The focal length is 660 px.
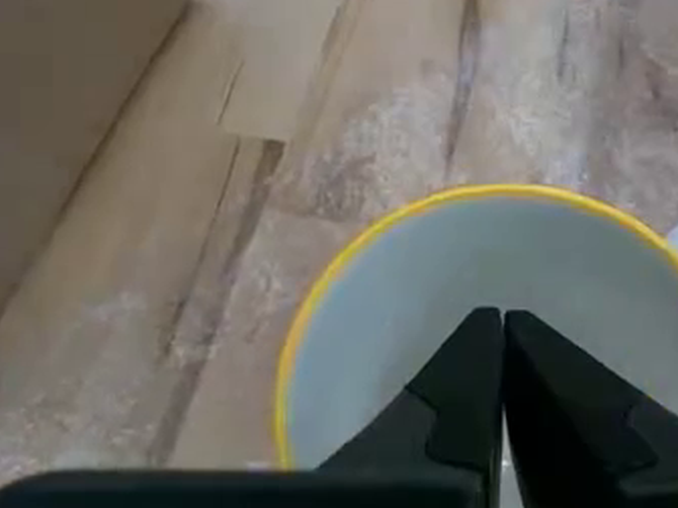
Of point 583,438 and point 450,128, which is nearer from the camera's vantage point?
point 583,438

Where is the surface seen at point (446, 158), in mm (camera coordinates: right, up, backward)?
(47, 41, -281)

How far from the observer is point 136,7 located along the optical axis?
0.298 m

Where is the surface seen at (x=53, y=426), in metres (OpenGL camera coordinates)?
(-0.109, -0.067, -0.278)

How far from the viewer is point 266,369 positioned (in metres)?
0.265

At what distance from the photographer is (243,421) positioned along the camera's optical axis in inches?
10.21

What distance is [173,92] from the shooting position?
0.325 metres

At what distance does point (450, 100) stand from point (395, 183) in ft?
0.157

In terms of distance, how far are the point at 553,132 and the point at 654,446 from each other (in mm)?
235

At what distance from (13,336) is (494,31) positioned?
245mm

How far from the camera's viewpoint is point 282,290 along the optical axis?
276 mm

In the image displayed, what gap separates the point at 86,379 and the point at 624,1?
28.9 centimetres

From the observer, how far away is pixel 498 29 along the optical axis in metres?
0.299

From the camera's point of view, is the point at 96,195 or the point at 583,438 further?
the point at 96,195

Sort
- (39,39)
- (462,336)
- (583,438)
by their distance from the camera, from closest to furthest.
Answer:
(583,438) < (462,336) < (39,39)

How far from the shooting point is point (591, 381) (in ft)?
0.243

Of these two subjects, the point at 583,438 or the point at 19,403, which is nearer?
the point at 583,438

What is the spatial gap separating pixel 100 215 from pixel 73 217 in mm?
10

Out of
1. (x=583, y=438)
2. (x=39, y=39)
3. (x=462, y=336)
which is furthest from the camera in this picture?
(x=39, y=39)

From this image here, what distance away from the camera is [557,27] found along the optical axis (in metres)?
0.292

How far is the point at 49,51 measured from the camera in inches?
10.42

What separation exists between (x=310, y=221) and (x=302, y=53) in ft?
0.297

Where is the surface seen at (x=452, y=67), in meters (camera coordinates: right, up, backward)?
(0.053, 0.086, -0.297)
